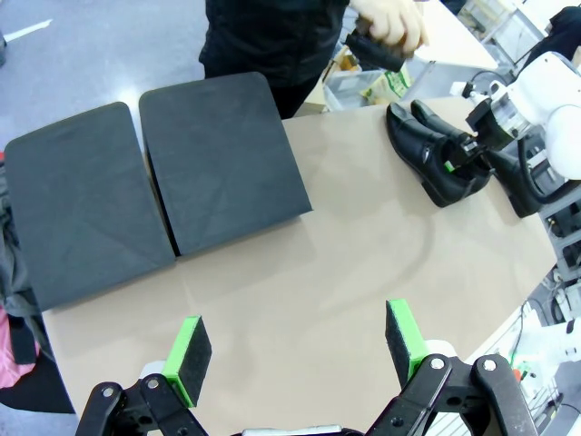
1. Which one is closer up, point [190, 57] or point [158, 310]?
point [158, 310]
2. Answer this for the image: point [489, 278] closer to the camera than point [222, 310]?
No
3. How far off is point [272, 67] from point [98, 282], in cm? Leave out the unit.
56.7
